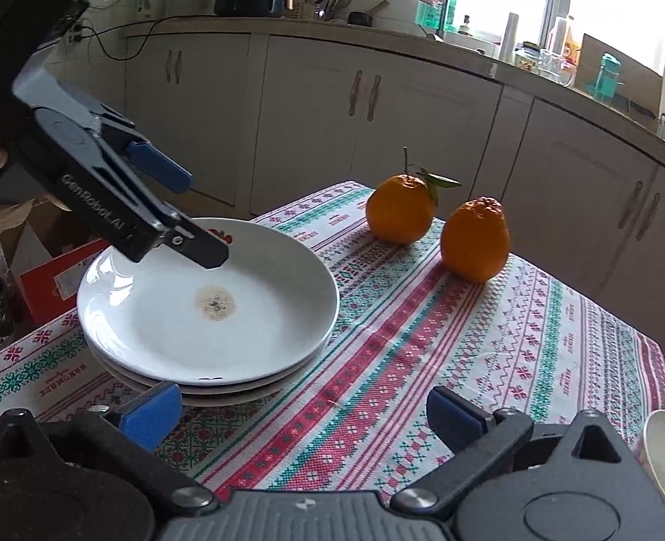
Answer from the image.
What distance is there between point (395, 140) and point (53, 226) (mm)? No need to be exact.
About 991 mm apart.

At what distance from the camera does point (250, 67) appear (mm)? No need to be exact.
Estimated at 1158 mm.

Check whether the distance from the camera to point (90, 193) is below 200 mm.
yep

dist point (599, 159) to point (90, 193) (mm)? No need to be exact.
Approximately 1050 mm.

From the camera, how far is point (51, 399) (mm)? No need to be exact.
Point (51, 399) sits about 189 mm away.

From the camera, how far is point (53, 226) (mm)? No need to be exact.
Somewhere near 831 mm.

